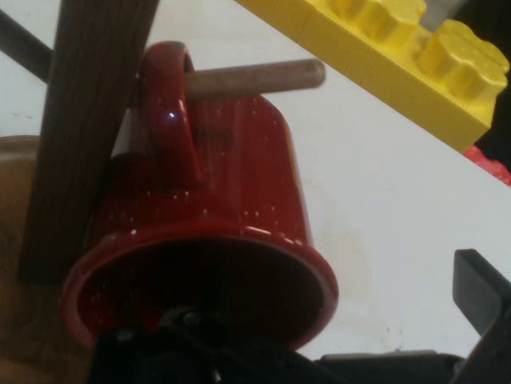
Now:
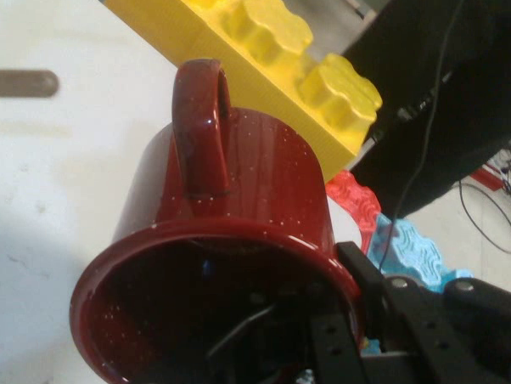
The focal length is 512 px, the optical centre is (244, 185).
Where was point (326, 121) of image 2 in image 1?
[451, 92]
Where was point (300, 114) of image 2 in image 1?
[422, 88]
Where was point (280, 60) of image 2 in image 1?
[395, 34]
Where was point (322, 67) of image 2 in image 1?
[441, 35]
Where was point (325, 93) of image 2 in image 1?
[449, 62]
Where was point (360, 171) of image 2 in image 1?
[485, 143]
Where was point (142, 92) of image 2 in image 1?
hidden
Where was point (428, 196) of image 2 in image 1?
out of view
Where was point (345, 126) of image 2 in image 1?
[474, 95]
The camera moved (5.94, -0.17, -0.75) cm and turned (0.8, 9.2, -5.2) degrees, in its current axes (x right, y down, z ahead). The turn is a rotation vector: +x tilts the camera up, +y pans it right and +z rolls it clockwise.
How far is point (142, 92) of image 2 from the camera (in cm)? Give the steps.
Match in image 1: hidden, so can't triangulate
Depth ≈ 44.8 cm
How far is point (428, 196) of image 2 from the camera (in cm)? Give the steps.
Match in image 1: out of view, so can't triangulate
Depth ≈ 92.7 cm
